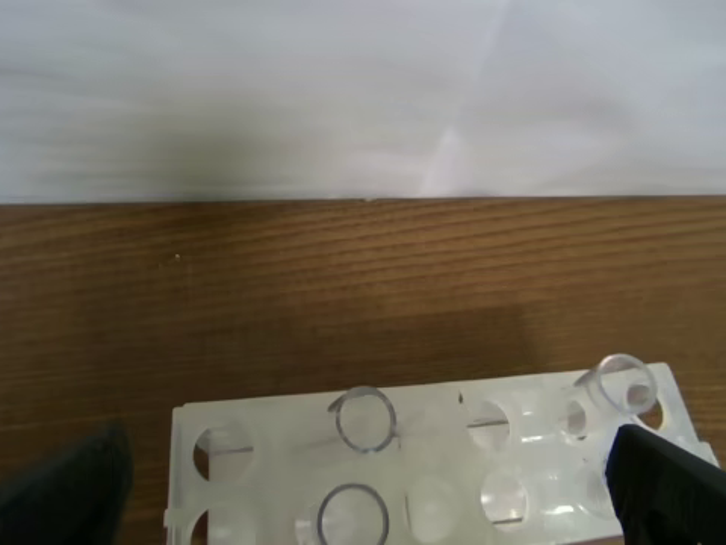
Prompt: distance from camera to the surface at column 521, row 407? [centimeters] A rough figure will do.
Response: Its depth is about 17 centimeters.

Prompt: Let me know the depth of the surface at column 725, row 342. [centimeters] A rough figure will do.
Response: Estimated at 30 centimeters.

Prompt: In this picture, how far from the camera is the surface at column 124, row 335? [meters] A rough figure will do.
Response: Around 0.25 meters.

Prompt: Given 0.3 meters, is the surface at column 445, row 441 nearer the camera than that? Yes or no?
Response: Yes.

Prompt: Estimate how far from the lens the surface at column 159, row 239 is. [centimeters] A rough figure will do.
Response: The camera is 28 centimeters from the surface at column 159, row 239.

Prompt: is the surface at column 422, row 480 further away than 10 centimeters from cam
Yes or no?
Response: Yes.

